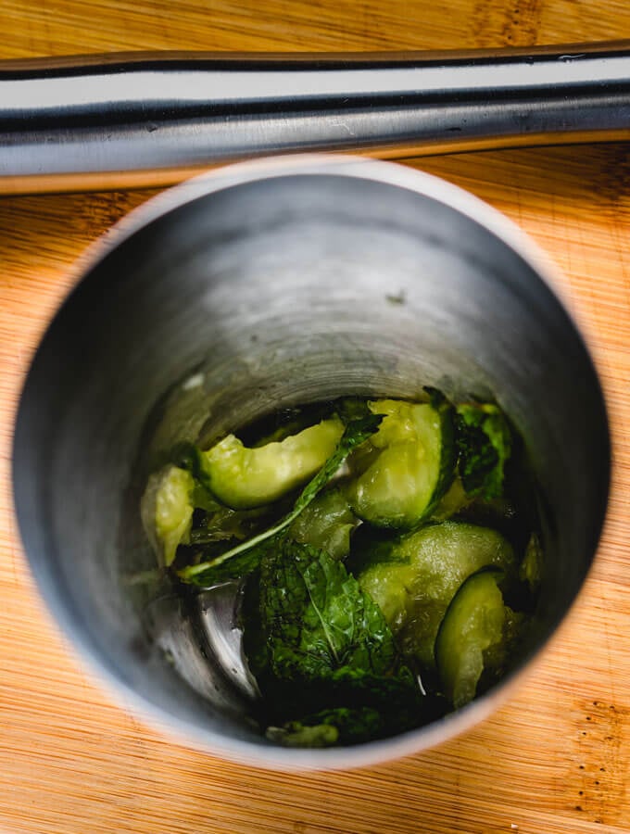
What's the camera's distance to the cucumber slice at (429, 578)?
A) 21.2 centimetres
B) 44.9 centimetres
A
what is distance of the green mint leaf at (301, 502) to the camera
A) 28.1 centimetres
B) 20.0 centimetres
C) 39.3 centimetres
B
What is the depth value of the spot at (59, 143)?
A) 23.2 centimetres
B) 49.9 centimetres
A
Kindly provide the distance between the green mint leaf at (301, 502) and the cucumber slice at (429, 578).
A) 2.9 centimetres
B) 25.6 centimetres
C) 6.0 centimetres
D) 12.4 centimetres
A
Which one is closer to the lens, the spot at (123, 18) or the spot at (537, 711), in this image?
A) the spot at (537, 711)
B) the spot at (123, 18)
A
